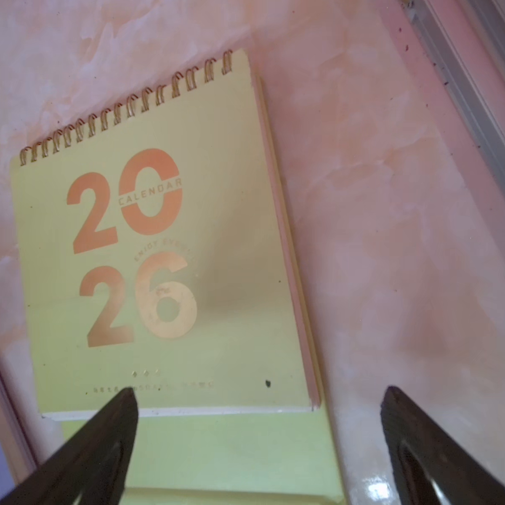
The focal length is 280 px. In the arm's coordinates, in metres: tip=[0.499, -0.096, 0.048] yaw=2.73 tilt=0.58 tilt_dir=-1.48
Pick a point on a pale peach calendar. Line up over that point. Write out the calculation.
Pale peach calendar: at (166, 307)
Going straight down, the gripper lands at: (273, 380)
Offset right in the picture ≈ -0.052 m
Offset up in the picture ≈ 0.025 m
Picture right, in the arm's axes = (cos(yaw), sin(yaw)) = (cos(2.73), sin(2.73)) = (-0.916, 0.400)
Picture up, in the arm's axes = (-sin(yaw), cos(yaw)) = (-0.400, -0.916)
Move = offset right × picture right + offset up × picture up = -0.052 × (-0.916, 0.400) + 0.025 × (-0.400, -0.916) = (0.038, -0.044) m
Target = tip + move = (0.499, -0.096) + (0.038, -0.044) = (0.537, -0.140) m
Length of the move = √(0.038² + (-0.044)²) = 0.058 m
Already lined up (within 0.02 m)? 0.058 ≥ 0.02, so no
